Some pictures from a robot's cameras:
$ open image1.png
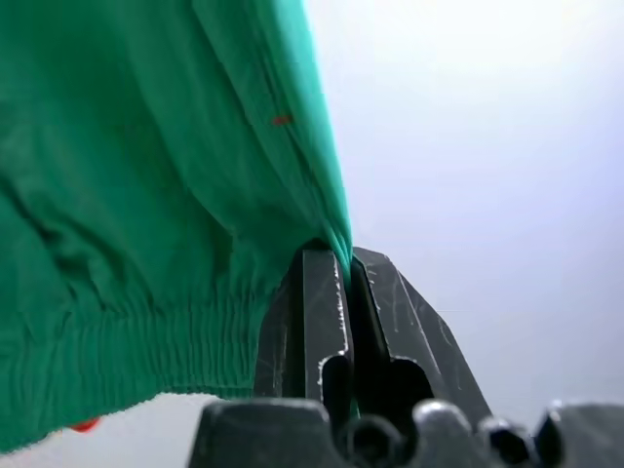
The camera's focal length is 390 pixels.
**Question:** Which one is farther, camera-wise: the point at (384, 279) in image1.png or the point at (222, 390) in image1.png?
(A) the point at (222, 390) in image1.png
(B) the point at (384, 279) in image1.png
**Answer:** (A)

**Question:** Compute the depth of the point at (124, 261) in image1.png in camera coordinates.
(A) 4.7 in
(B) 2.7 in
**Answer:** (A)

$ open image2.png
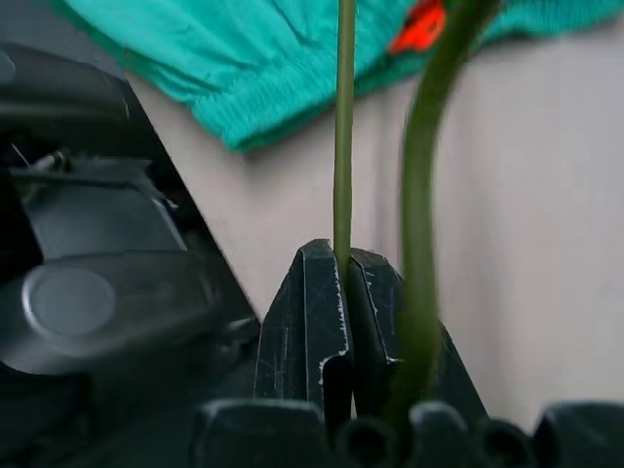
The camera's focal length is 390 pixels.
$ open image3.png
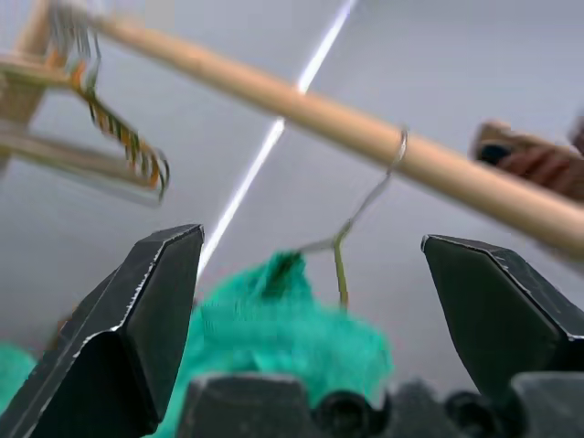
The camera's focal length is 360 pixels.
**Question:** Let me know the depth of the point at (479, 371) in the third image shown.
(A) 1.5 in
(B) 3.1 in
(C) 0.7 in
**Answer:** (B)

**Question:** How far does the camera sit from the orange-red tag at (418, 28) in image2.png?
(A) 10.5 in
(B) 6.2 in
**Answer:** (B)

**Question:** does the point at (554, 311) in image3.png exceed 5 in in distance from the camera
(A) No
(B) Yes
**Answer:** (A)

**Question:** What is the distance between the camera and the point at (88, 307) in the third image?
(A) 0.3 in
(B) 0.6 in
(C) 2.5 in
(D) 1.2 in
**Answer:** (C)

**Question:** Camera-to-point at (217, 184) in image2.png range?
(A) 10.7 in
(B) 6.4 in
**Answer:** (B)

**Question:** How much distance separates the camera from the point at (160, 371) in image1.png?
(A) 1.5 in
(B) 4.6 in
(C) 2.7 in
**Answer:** (B)

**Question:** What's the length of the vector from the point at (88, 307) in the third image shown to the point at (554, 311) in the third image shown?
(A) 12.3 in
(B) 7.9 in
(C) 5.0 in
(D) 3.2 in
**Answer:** (D)

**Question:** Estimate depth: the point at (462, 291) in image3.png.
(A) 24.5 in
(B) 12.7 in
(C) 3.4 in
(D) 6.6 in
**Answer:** (C)

